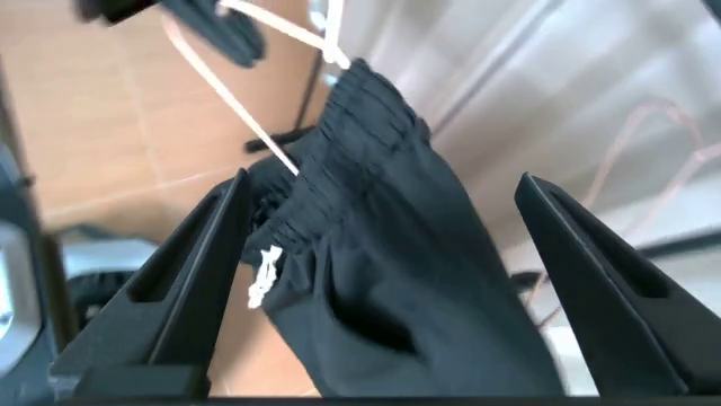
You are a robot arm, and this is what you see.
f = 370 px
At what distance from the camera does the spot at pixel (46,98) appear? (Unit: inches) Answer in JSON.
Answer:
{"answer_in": 46.4}
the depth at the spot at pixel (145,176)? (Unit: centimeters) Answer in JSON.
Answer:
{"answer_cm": 119.6}
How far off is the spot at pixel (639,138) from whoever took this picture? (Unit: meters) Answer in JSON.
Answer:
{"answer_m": 0.639}
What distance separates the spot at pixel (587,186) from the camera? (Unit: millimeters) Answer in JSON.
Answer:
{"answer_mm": 757}
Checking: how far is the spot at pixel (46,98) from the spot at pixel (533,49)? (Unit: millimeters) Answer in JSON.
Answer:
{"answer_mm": 1452}
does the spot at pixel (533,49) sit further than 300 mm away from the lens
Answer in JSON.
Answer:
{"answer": true}
